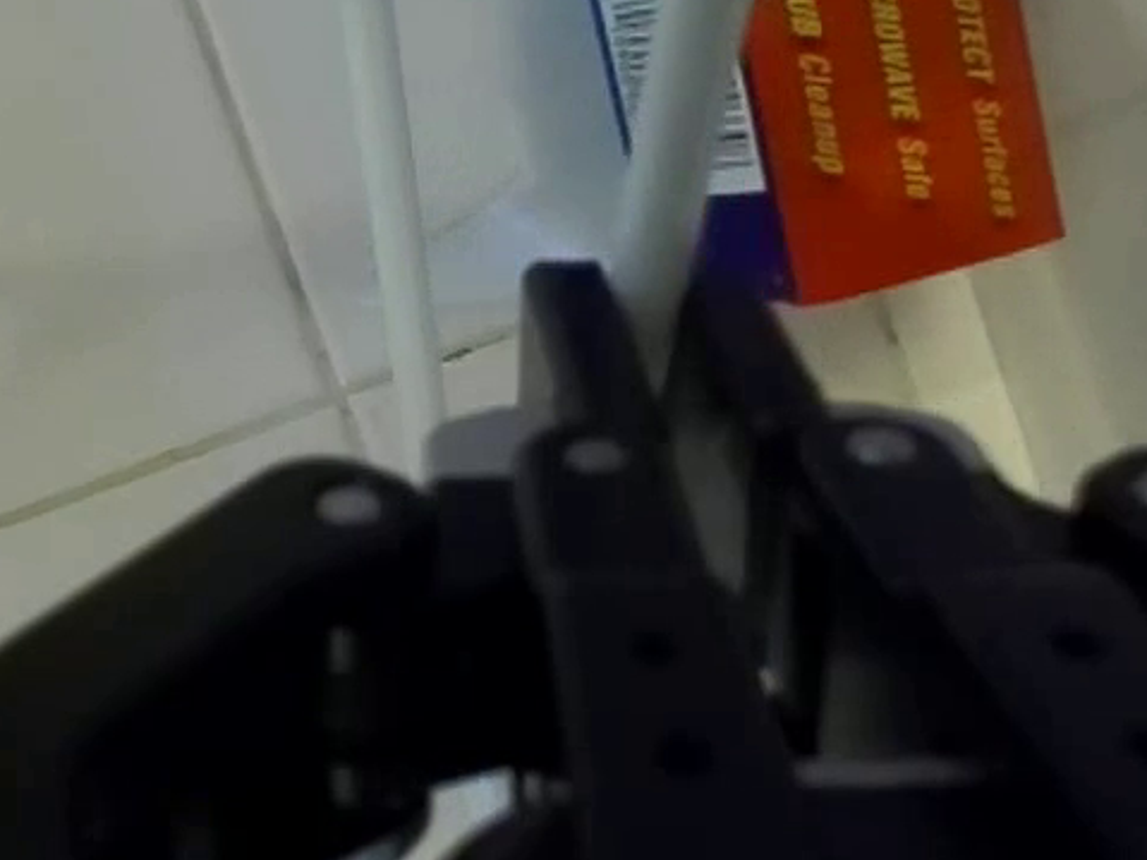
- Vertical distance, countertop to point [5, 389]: 0 millimetres
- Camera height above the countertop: 345 millimetres
